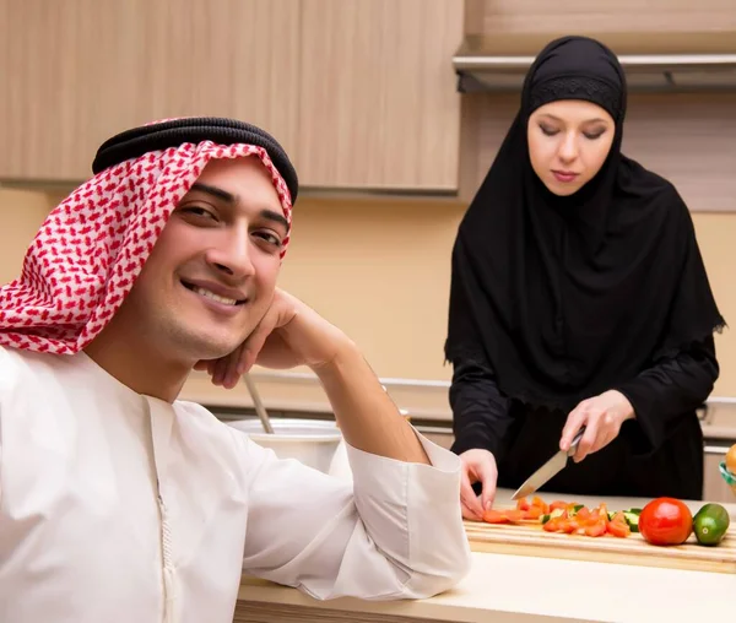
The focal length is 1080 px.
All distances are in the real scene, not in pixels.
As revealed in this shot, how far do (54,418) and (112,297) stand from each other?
4.8 inches

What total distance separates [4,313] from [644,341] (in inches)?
51.1

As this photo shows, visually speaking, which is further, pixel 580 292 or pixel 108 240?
pixel 580 292

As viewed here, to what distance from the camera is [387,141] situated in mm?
3154

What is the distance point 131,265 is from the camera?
39.4 inches

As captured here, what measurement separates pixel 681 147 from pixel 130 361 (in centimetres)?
249

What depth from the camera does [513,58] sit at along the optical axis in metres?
2.88

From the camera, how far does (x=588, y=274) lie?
202 centimetres

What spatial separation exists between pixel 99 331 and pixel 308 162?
7.31ft

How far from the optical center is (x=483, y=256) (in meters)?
2.03

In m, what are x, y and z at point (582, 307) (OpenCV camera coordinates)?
(0.40, -0.01, 2.00)

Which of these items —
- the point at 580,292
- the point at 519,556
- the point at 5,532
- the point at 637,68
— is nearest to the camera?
the point at 5,532

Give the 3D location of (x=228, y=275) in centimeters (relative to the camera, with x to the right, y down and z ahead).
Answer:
(-14, -4, 106)

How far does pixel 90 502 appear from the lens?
96cm

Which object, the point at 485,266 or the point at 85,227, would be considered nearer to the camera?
the point at 85,227

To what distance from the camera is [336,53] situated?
3170 millimetres

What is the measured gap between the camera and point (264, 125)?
10.6ft

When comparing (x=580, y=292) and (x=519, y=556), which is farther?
(x=580, y=292)

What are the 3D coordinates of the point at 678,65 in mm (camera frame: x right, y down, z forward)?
(807, -638, 2791)

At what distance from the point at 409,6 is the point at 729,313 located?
130cm

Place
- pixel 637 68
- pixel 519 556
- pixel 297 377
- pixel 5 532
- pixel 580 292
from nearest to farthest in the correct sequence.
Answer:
1. pixel 5 532
2. pixel 519 556
3. pixel 580 292
4. pixel 637 68
5. pixel 297 377

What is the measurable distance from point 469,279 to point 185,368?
98cm

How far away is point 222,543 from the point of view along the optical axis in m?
1.13
